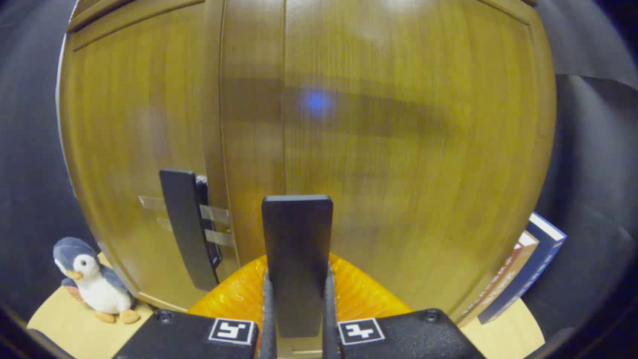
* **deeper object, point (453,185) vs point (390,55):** point (453,185)
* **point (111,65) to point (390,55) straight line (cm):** 27.0
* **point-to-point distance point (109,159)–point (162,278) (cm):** 21.4
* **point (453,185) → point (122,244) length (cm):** 42.6
